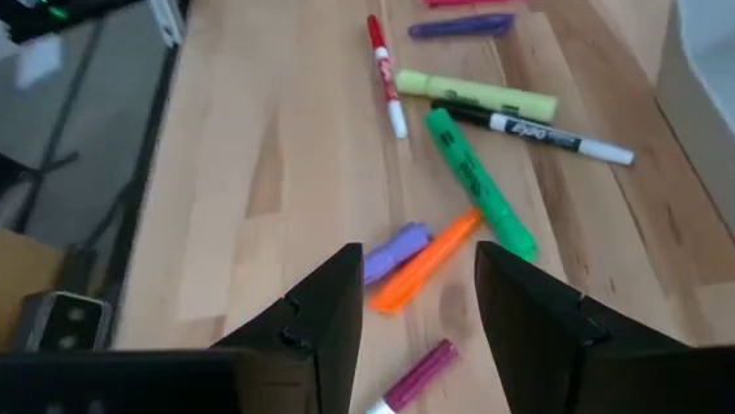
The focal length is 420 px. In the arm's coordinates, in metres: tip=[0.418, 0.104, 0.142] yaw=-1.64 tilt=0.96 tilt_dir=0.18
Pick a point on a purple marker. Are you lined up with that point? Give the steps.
Purple marker: pixel (406, 389)
Going straight down, the gripper lands at: (494, 359)
Gap right in the picture ≈ -0.047 m
Gap up in the picture ≈ -0.014 m
Picture right, in the arm's axes = (cos(yaw), sin(yaw)) = (cos(-1.64), sin(-1.64)) = (-0.069, -0.998)
Picture up, in the arm's axes = (-sin(yaw), cos(yaw)) = (0.998, -0.069)
Move = gap right * picture right + gap up * picture up = -0.047 * (-0.069, -0.998) + (-0.014) * (0.998, -0.069) = (-0.011, 0.048) m
Goal = tip + move = (0.418, 0.104) + (-0.011, 0.048) = (0.407, 0.152) m
Distance to move = sqrt((-0.011)^2 + 0.048^2) = 0.049 m
Lined up (within 0.02 m)? 0.049 >= 0.02, so no
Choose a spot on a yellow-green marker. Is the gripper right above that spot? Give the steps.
Yellow-green marker: pixel (530, 106)
Going straight down, the gripper lands at: (494, 359)
Gap right in the picture ≈ 0.046 m
Gap up in the picture ≈ 0.153 m
Picture right, in the arm's axes = (cos(yaw), sin(yaw)) = (cos(-1.64), sin(-1.64)) = (-0.069, -0.998)
Picture up, in the arm's axes = (-sin(yaw), cos(yaw)) = (0.998, -0.069)
Move = gap right * picture right + gap up * picture up = 0.046 * (-0.069, -0.998) + 0.153 * (0.998, -0.069) = (0.150, -0.056) m
Goal = tip + move = (0.418, 0.104) + (0.150, -0.056) = (0.568, 0.048) m
Distance to move = sqrt(0.150^2 + (-0.056)^2) = 0.160 m
Lined up (within 0.02 m)? 0.160 >= 0.02, so no
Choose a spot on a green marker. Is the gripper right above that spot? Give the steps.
Green marker: pixel (515, 238)
Going straight down, the gripper lands at: (494, 359)
Gap right in the picture ≈ 0.022 m
Gap up in the picture ≈ 0.062 m
Picture right, in the arm's axes = (cos(yaw), sin(yaw)) = (cos(-1.64), sin(-1.64)) = (-0.069, -0.998)
Picture up, in the arm's axes = (-sin(yaw), cos(yaw)) = (0.998, -0.069)
Move = gap right * picture right + gap up * picture up = 0.022 * (-0.069, -0.998) + 0.062 * (0.998, -0.069) = (0.060, -0.026) m
Goal = tip + move = (0.418, 0.104) + (0.060, -0.026) = (0.478, 0.078) m
Distance to move = sqrt(0.060^2 + (-0.026)^2) = 0.065 m
Lined up (within 0.02 m)? 0.065 >= 0.02, so no
